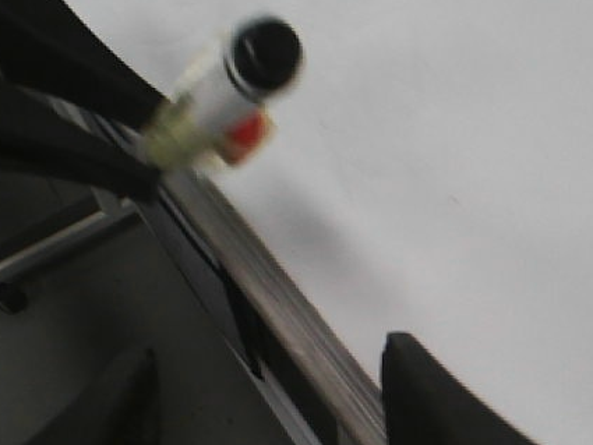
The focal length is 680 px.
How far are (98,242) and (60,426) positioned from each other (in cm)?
124.5

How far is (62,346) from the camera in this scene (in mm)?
1178

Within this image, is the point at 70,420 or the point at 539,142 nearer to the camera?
the point at 70,420

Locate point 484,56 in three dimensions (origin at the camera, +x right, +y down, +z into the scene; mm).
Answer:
(66, -59, 242)

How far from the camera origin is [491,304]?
226 millimetres

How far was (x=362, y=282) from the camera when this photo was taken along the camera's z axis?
0.843ft

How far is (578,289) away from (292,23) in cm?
16.0

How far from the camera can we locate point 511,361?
220mm

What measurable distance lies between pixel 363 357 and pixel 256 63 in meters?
0.150

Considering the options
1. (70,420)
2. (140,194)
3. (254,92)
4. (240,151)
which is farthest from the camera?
(140,194)

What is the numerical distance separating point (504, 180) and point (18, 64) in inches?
6.33

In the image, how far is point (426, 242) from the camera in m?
0.243

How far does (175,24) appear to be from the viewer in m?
0.344

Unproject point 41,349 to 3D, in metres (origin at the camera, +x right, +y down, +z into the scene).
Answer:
(-0.443, 0.220, 1.184)

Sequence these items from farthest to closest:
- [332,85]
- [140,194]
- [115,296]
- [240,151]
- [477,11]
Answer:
1. [115,296]
2. [332,85]
3. [477,11]
4. [140,194]
5. [240,151]

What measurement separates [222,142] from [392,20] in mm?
130

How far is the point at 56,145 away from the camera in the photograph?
18.5 centimetres

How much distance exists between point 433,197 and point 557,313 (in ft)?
0.185

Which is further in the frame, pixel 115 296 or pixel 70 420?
pixel 115 296

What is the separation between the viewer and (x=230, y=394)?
1006mm

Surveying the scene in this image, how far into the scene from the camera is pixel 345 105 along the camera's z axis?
0.271 metres

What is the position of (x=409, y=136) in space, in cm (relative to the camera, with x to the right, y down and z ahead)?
(4.2, -3.2, 25.2)
